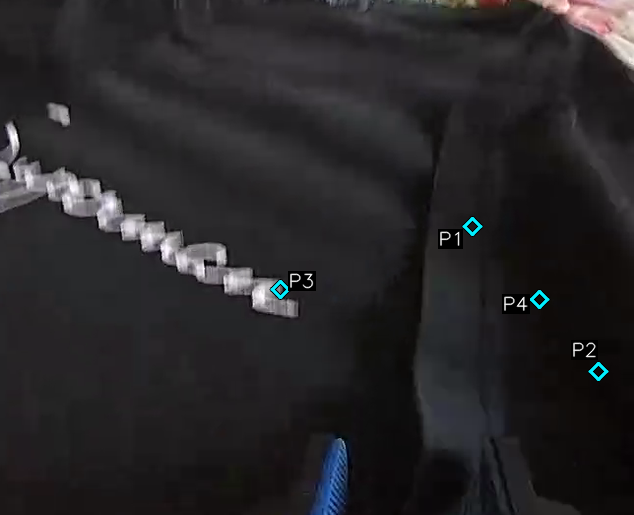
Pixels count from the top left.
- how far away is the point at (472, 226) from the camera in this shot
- About 18.2 cm.
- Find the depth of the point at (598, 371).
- About 14.4 cm.
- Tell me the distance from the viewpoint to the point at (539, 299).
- About 16.2 cm.
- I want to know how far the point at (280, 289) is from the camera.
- About 17.6 cm.
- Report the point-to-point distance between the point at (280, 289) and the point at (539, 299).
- About 7.4 cm.
